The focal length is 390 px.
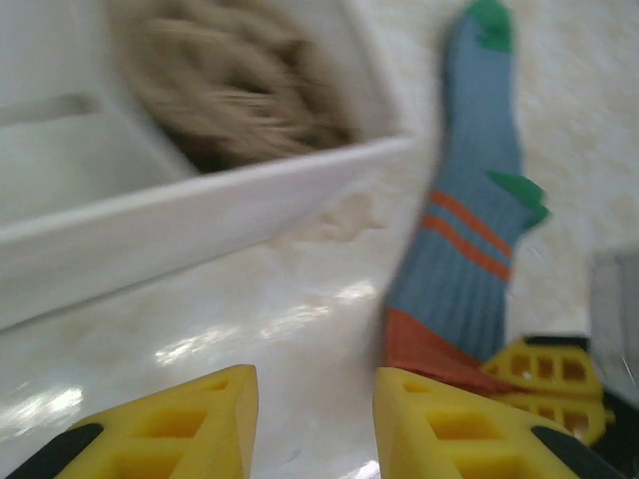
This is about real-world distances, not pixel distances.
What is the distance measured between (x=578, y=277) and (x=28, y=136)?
37.1 centimetres

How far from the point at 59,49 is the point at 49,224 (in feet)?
0.526

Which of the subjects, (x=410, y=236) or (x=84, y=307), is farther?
(x=410, y=236)

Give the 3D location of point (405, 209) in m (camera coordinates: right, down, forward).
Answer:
(0.059, -0.022, 0.251)

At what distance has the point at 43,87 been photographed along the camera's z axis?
175 mm

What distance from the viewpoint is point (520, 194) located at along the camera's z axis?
289 mm

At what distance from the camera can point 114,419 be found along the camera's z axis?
0.215ft

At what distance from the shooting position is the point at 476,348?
0.232 metres

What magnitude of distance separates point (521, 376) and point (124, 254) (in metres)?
0.182

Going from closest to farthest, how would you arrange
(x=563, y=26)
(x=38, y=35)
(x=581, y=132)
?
(x=38, y=35) < (x=581, y=132) < (x=563, y=26)

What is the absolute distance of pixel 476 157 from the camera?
0.931 feet

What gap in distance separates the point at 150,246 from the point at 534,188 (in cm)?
28.6

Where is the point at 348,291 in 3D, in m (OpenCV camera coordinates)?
(0.020, 0.027, 0.216)

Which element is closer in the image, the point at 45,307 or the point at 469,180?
the point at 45,307

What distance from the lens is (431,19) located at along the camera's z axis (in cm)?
32.0

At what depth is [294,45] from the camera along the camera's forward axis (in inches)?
5.14

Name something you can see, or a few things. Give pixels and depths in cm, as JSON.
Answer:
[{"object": "sock", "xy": [469, 240], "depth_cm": 25.6}]

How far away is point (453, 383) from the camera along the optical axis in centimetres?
18.6
